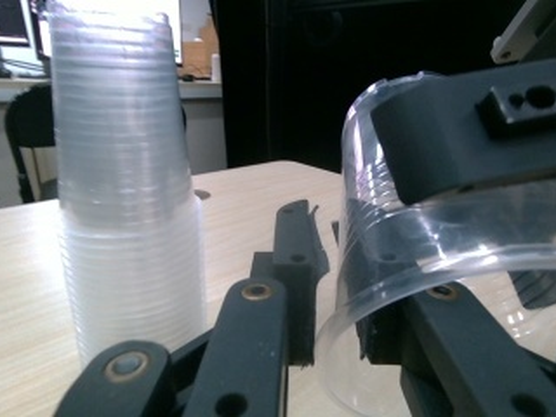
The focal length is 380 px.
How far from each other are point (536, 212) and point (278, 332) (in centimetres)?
5.4

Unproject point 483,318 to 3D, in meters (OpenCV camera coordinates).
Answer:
(0.035, 0.019, 0.062)

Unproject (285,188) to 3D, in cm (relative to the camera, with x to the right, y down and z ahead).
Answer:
(1.2, -2.9, 54.3)

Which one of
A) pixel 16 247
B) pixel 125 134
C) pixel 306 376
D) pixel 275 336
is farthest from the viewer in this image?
pixel 16 247

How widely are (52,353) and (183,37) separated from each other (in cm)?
206.0

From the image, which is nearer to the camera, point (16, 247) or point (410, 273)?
point (410, 273)

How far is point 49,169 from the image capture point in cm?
141.5

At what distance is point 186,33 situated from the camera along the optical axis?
2.002m

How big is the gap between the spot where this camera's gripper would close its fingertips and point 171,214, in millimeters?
96

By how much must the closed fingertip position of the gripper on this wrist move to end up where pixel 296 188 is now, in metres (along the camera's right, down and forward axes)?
(0.013, -0.035, 0.433)

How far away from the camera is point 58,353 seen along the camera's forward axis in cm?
22.6

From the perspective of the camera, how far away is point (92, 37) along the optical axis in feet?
0.487

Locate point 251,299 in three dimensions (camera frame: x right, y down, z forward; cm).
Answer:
(-0.5, 1.7, 7.0)

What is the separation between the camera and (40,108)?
3.087 feet

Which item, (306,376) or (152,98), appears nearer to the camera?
(152,98)

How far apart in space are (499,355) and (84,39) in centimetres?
16.8

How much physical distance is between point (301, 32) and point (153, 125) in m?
1.243

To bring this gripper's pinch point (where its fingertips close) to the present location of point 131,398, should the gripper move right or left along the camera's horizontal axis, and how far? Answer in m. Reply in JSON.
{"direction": "left", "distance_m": 0.034}

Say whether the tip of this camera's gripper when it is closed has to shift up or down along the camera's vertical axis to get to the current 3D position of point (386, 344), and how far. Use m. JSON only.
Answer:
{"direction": "down", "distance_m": 0.023}

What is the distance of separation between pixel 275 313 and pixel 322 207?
412mm

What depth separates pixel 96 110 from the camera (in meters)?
0.155

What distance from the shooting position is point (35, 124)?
955 mm

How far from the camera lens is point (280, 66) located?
137.3 centimetres

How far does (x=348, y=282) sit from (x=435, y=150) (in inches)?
1.48

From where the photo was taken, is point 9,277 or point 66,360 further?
point 9,277

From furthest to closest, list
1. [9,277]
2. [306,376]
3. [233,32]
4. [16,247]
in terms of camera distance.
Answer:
[233,32] > [16,247] > [9,277] > [306,376]

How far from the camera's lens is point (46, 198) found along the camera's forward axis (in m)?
1.160
